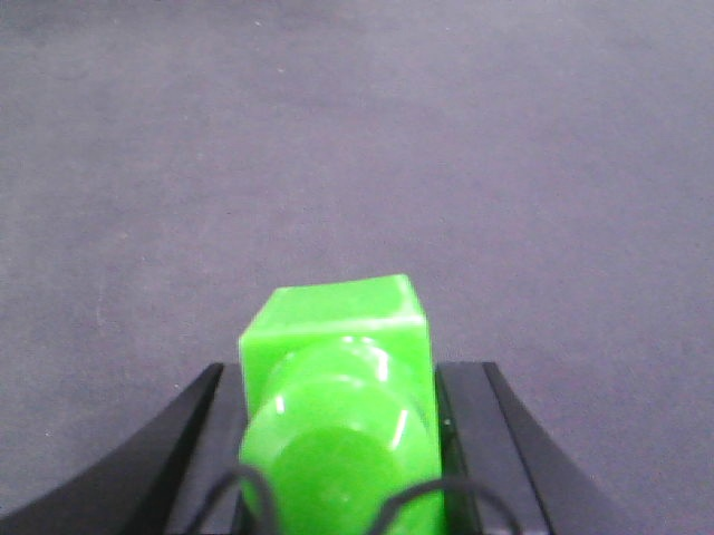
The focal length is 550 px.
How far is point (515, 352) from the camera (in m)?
0.468
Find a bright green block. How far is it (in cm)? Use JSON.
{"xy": [343, 431], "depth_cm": 8.3}
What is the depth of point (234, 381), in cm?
11.3
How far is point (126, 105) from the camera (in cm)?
68.3
